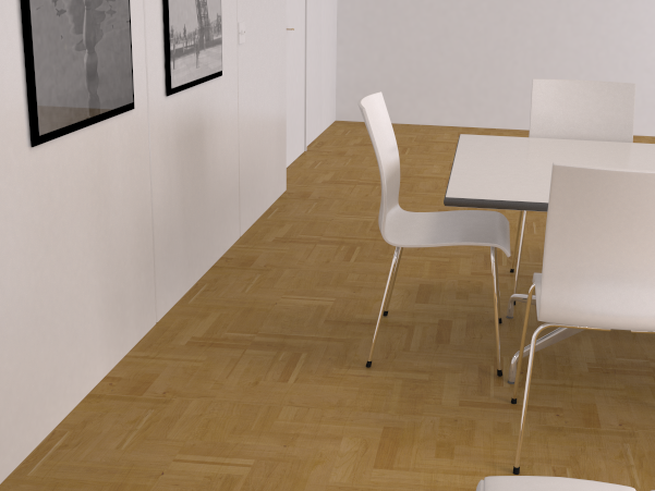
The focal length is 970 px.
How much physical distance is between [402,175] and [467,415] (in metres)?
3.75

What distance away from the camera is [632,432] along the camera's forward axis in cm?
300

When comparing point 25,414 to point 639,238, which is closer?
point 639,238

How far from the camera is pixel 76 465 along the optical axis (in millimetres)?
2830

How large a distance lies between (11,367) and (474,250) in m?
2.75

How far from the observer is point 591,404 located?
3.20m

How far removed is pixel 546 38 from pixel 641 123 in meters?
1.16

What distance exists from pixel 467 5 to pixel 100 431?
646cm

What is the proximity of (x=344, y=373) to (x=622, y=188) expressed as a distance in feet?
4.51

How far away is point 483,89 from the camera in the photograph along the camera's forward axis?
28.7 feet

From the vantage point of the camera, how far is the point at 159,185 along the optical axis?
3.86m

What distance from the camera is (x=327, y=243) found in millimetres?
5062

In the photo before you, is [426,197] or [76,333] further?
[426,197]

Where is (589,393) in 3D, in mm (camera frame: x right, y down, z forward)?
(906, 515, 3286)

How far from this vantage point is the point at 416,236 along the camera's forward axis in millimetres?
3473

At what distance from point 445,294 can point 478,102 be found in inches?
190

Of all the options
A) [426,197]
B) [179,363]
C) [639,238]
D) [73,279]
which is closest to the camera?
[639,238]

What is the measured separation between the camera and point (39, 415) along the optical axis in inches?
116

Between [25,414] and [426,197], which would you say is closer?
[25,414]

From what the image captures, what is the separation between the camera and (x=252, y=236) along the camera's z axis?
5.16 m

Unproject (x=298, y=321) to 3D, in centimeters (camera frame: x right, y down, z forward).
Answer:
(-12, 31, 395)

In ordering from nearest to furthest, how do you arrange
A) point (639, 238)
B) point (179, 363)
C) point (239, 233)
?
point (639, 238), point (179, 363), point (239, 233)

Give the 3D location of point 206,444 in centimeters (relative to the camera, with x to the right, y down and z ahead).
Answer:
(-36, 60, 294)
